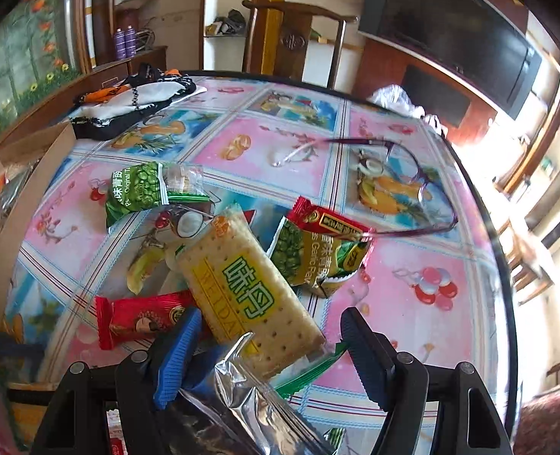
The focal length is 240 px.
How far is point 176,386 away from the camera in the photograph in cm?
6.3

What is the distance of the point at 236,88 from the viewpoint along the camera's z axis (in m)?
0.367

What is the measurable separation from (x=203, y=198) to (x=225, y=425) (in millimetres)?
153

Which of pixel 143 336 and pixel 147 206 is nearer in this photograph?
pixel 143 336

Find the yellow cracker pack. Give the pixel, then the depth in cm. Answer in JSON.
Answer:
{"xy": [251, 285], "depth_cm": 10.8}

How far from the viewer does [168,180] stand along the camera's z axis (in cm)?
16.3

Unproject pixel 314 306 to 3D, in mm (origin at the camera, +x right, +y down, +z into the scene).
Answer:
(22, 49, 139)

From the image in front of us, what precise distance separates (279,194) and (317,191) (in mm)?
36

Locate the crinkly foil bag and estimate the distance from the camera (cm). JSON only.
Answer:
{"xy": [243, 414], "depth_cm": 5.8}

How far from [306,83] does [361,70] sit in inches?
39.57

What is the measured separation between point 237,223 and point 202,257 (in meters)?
0.027

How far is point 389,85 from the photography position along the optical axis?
43.95 inches

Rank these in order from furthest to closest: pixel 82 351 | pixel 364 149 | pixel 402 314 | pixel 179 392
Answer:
1. pixel 364 149
2. pixel 402 314
3. pixel 82 351
4. pixel 179 392

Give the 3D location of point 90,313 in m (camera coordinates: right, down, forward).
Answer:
(-0.125, 0.054, 0.109)

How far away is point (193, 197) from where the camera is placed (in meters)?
0.168

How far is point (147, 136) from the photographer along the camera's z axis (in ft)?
0.795

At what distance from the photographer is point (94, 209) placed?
6.38 inches

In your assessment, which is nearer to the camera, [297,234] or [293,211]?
[297,234]

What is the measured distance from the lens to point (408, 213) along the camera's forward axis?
20.5cm
